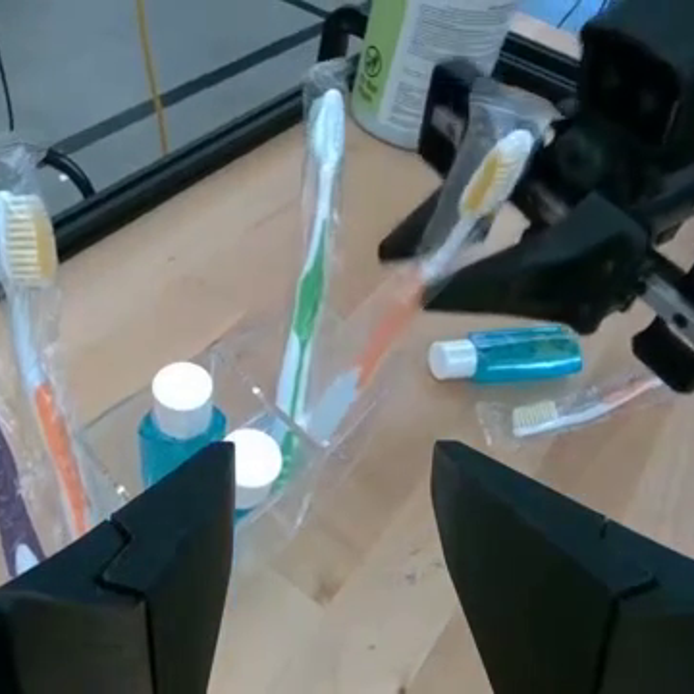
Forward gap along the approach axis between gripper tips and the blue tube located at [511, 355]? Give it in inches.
about 9.6 inches
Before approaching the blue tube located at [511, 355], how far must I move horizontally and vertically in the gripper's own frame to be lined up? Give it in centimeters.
12.7 centimeters right, 6.9 centimeters down
